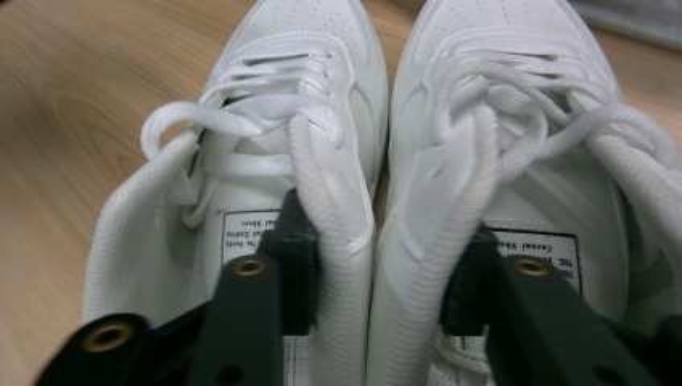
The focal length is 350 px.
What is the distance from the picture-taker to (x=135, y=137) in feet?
0.771

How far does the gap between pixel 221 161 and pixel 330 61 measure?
0.056m

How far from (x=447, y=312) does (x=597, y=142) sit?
4.9 centimetres

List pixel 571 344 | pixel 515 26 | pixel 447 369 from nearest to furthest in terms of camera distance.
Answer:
pixel 571 344
pixel 447 369
pixel 515 26

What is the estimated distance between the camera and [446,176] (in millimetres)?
78

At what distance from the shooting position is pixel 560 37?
125mm

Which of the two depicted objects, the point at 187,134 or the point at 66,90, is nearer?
the point at 187,134

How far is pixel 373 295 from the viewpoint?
86 mm

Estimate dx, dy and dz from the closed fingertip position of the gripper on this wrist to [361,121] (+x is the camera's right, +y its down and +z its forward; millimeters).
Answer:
(0, -36, 31)

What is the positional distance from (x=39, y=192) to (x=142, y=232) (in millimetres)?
194

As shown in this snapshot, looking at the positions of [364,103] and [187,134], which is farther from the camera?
[364,103]

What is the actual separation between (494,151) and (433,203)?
17 mm

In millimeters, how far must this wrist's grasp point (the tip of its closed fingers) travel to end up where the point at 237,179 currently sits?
55

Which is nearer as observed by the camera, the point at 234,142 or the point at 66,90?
the point at 234,142

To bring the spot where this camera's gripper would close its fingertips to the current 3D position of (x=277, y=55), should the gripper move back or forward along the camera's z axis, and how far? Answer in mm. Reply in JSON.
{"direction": "forward", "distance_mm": 25}

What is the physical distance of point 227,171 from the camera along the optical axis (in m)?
0.133

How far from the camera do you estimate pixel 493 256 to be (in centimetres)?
7.4

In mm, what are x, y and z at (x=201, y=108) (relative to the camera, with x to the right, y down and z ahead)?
(-37, -22, 93)

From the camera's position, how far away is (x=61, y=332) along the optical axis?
0.181 m

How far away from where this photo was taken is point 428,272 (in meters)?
0.074

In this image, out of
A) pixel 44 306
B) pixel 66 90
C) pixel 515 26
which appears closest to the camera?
pixel 515 26

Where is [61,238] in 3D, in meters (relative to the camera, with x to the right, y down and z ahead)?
(-0.166, 0.028, 0.207)

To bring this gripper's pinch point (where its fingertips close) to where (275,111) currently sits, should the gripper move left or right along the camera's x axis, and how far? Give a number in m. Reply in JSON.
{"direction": "left", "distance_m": 0.028}

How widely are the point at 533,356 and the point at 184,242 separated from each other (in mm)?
109

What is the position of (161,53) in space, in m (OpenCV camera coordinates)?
(-0.139, -0.108, 0.271)

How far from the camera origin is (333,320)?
8.2 cm

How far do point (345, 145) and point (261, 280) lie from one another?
0.170 ft
